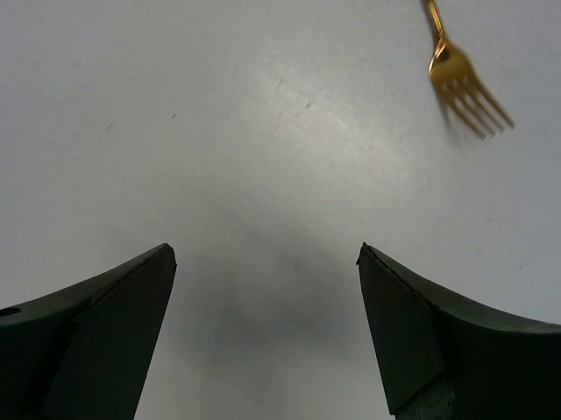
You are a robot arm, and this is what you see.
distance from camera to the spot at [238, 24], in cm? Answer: The distance from the camera to the spot at [238, 24] is 22.5 cm.
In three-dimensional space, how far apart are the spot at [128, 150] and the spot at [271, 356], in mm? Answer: In the real scene, the spot at [128, 150] and the spot at [271, 356] are separated by 176 mm, point to point.
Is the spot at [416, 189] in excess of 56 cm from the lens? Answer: nope
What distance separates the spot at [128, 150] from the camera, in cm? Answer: The z-distance from the camera to the spot at [128, 150] is 23.7 cm.
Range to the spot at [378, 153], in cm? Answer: The spot at [378, 153] sits 22.8 cm from the camera.
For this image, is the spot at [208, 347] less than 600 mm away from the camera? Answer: yep
